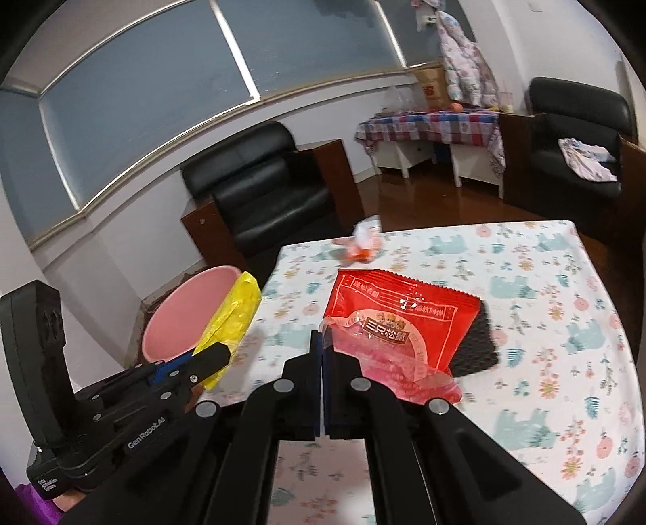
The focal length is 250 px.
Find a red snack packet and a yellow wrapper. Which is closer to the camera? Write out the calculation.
Red snack packet: pixel (404, 328), depth: about 13.9 cm
Yellow wrapper: pixel (227, 327), depth: about 17.5 cm
Compare the depths: 13.9 < 17.5
Answer: red snack packet
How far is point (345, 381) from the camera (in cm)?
8.4
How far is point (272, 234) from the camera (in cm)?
118.2
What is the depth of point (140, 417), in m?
0.078
